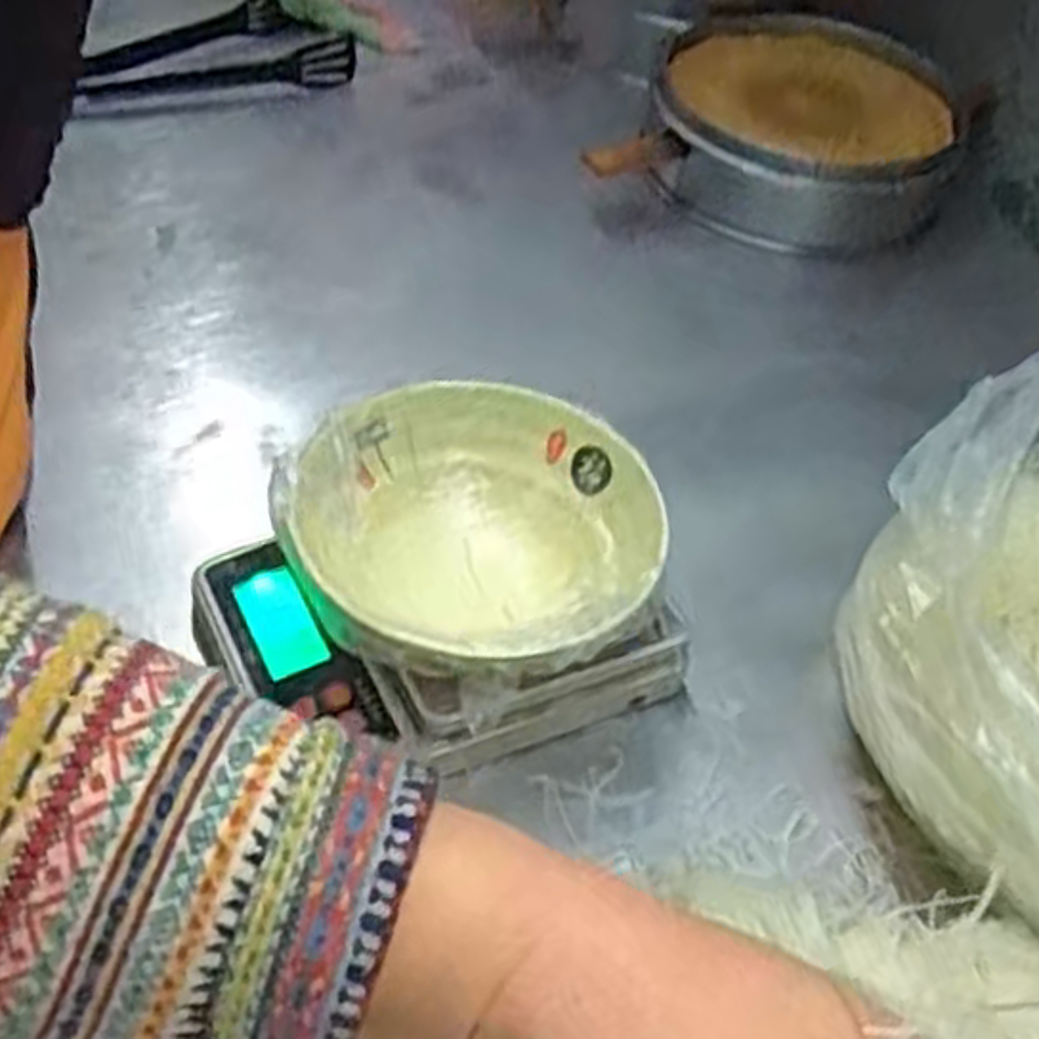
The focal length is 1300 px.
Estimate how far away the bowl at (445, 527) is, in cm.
61.3
